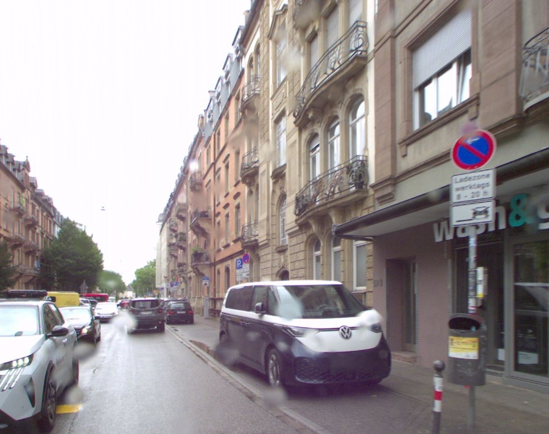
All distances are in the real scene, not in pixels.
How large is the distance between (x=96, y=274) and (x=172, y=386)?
6243 centimetres

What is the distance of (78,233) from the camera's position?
61.4 metres

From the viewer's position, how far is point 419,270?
923 cm

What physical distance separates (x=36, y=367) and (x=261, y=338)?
12.6 ft

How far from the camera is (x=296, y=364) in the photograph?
619cm

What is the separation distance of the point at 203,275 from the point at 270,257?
53.5 ft

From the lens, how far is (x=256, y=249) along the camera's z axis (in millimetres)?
21114

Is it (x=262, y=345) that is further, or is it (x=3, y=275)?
(x=3, y=275)

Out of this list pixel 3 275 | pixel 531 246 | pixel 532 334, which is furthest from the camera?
pixel 3 275

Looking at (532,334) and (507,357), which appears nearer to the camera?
(507,357)

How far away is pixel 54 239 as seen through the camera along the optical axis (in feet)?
200

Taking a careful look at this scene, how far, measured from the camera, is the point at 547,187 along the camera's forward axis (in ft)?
21.7

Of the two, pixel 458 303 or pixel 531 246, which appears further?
pixel 458 303

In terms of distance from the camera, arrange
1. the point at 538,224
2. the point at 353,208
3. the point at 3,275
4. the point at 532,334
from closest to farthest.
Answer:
the point at 538,224 → the point at 532,334 → the point at 353,208 → the point at 3,275

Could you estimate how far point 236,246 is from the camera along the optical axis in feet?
83.5

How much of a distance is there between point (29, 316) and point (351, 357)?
502cm

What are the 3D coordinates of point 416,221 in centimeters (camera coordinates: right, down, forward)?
(289, 15, 912)

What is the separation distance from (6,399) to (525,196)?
7.68 metres

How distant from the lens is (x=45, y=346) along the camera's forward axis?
488 cm

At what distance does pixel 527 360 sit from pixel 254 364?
4.94 meters

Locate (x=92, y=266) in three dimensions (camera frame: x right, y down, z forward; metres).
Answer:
(-27.28, 7.14, 60.45)

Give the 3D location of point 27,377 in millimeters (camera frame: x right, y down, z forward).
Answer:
(-2688, 1697, 4126)

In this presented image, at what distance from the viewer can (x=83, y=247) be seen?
60.3 m
